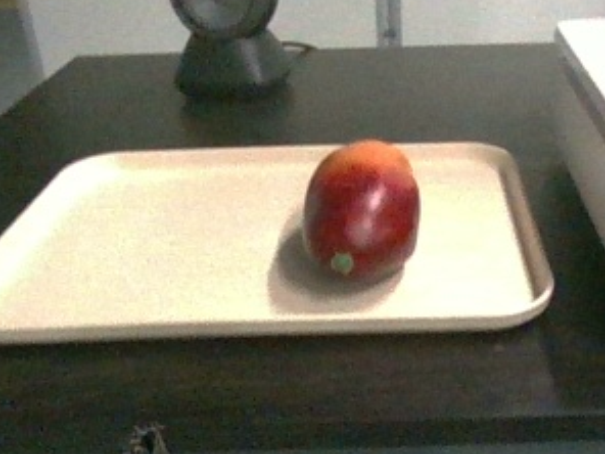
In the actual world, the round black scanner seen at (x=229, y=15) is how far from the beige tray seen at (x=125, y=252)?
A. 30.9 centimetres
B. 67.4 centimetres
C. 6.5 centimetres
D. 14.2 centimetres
A. 30.9 centimetres
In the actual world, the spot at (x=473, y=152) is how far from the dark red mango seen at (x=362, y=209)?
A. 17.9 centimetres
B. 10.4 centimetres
A. 17.9 centimetres
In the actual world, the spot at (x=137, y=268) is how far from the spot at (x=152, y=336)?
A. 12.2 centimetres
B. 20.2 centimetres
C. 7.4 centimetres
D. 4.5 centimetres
C. 7.4 centimetres
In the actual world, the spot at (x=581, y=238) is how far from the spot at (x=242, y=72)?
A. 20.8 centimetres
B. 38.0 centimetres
B. 38.0 centimetres
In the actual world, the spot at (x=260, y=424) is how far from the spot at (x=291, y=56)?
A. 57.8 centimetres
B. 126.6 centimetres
A. 57.8 centimetres
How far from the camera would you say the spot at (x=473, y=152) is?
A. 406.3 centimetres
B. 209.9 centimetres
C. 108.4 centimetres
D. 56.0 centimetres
D. 56.0 centimetres
